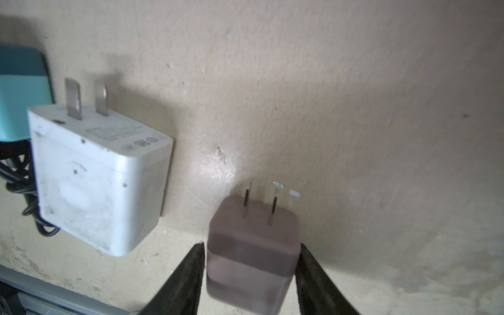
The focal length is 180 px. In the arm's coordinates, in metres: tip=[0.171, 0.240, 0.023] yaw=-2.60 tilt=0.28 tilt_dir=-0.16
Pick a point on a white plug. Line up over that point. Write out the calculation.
White plug: pixel (102, 158)
Going straight down, the gripper lands at: (250, 257)
Error right in the picture: about -0.057 m
Error up in the picture: about 0.054 m
Picture right, in the arm's axes = (cos(yaw), sin(yaw)) = (cos(-2.60), sin(-2.60)) = (-0.857, -0.516)
Picture up, in the arm's axes = (-sin(yaw), cos(yaw)) = (0.516, -0.857)
Move = error right * picture right + error up * picture up = -0.057 * (-0.857, -0.516) + 0.054 * (0.516, -0.857) = (0.077, -0.017) m
New position = tip + move = (0.171, 0.240) + (0.077, -0.017) = (0.248, 0.223) m
Distance to move = sqrt(0.077^2 + (-0.017)^2) = 0.079 m
Lined up before the move (within 0.02 m)? 0.079 >= 0.02, so no
